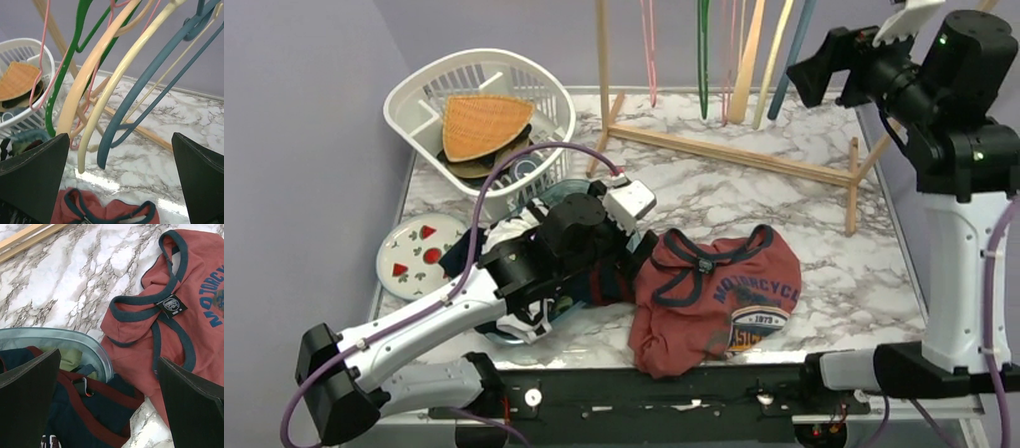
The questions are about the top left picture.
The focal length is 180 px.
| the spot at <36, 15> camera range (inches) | 28 |
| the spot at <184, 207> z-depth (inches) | 20 |
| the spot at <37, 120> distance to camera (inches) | 26 |
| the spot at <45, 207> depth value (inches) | 4 |
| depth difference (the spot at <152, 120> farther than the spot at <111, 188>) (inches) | 4 |
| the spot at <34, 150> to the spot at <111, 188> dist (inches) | 20 |
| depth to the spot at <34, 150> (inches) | 4 |
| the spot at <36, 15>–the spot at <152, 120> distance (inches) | 23 |
